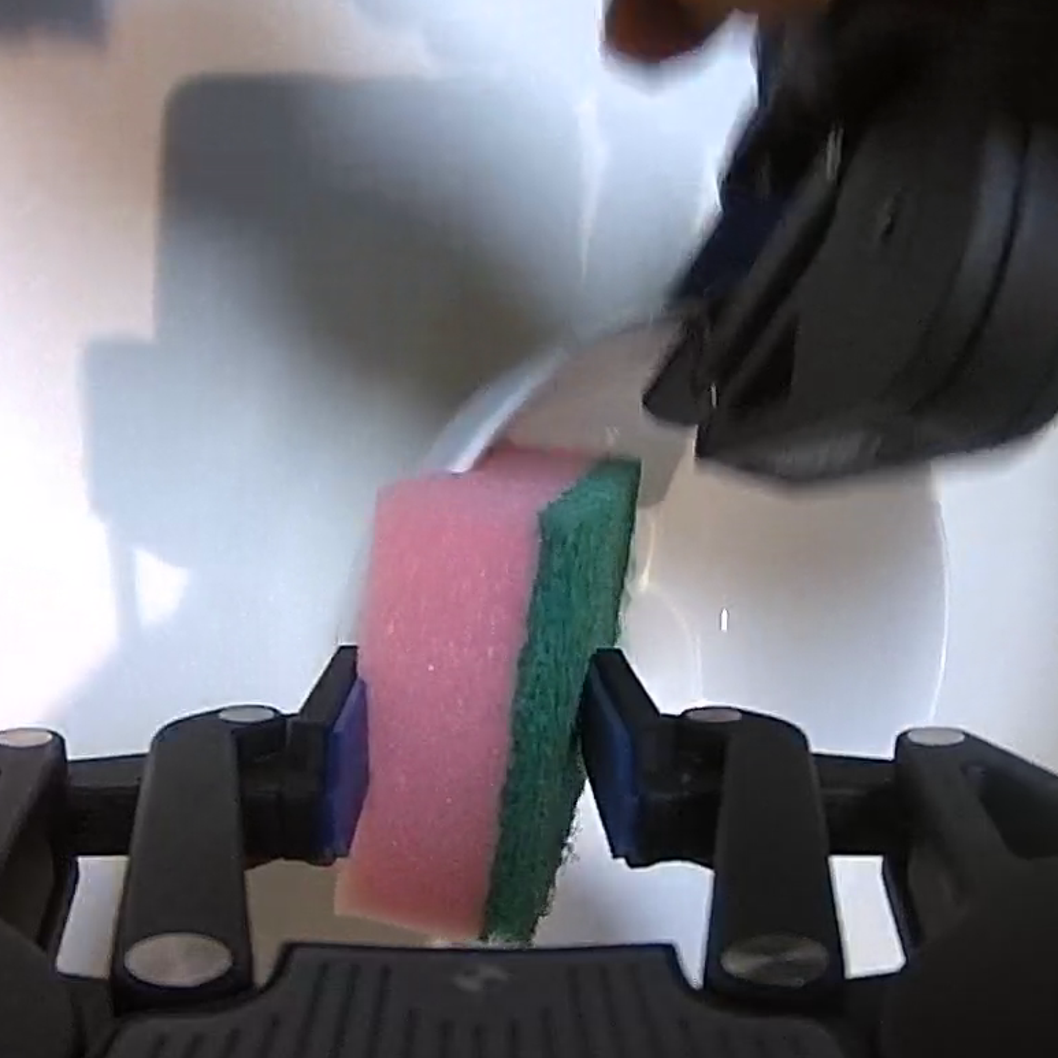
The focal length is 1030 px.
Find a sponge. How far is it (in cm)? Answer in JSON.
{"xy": [502, 565], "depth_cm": 12.1}
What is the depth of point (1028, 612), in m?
0.30
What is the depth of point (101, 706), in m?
0.17
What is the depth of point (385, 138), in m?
0.19
